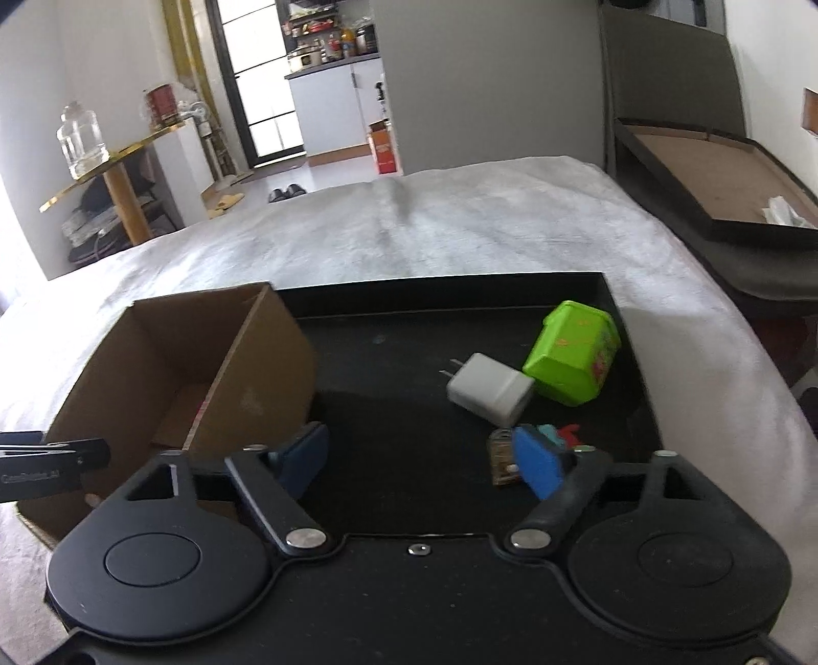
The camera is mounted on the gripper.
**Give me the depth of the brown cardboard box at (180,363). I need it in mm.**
about 264 mm

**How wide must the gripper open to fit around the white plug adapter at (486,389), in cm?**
about 4.7 cm

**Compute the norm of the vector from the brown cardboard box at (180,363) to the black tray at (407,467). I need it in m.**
about 0.201 m

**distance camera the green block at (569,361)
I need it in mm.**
about 200 mm

